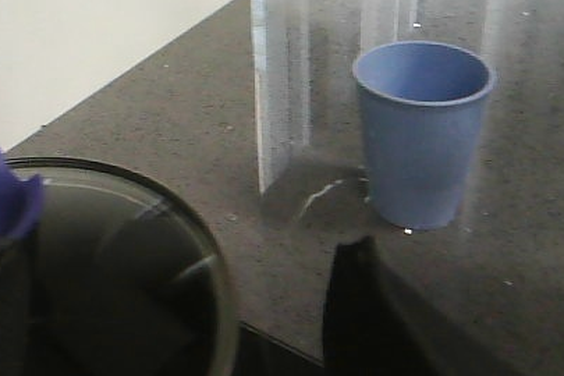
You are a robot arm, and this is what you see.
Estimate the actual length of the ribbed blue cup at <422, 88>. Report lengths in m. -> roughly 0.120 m
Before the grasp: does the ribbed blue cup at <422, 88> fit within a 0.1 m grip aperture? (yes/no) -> yes
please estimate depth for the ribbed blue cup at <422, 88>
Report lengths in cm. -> roughly 46.1 cm
